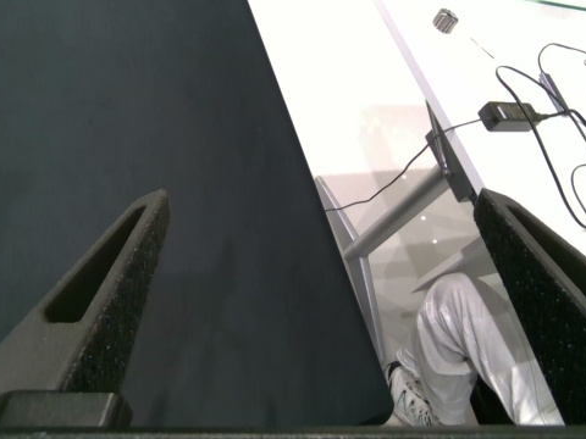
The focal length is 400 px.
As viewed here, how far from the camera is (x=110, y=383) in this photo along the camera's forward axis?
0.081 meters

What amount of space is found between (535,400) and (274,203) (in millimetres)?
632

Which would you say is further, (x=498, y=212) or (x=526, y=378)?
(x=526, y=378)

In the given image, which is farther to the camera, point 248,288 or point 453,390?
point 453,390

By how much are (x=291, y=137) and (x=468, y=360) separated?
2.171 feet

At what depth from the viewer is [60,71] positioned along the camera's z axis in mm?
488

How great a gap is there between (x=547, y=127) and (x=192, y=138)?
719mm

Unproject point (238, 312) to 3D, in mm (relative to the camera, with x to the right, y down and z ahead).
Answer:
(-58, 100, 423)

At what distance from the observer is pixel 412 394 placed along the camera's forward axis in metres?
1.088

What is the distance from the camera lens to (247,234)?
0.468 metres

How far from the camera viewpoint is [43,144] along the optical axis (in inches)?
17.24

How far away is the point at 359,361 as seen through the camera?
441 millimetres

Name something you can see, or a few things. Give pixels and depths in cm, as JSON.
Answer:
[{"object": "shoe", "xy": [409, 390], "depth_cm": 109.9}]

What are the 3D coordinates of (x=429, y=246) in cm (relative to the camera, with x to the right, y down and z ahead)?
(51.5, 10.5, 151.2)

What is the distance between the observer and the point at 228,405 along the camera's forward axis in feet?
1.246

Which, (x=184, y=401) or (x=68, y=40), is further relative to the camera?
(x=68, y=40)

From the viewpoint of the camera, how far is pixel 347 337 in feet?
1.474

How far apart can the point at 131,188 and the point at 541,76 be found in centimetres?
91.6
